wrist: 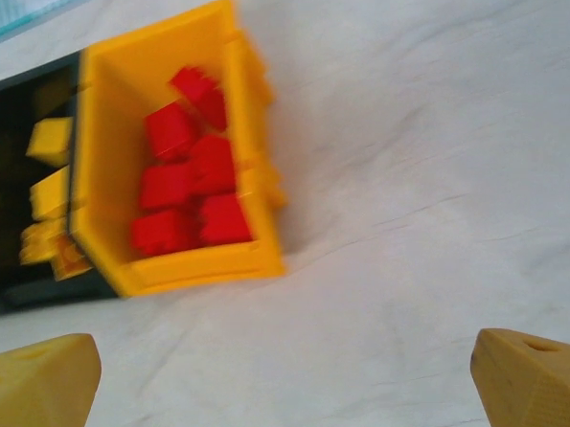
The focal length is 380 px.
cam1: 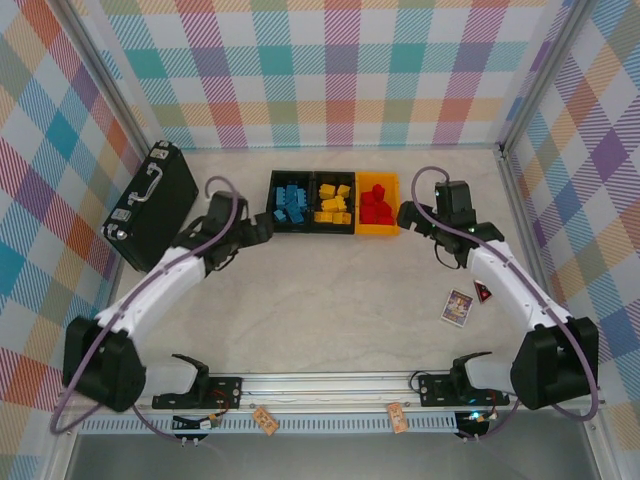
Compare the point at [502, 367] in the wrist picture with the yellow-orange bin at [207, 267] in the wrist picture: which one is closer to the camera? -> the point at [502, 367] in the wrist picture
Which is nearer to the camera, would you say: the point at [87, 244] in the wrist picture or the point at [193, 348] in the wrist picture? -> the point at [87, 244] in the wrist picture
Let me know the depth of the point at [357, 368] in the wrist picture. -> approximately 239 mm
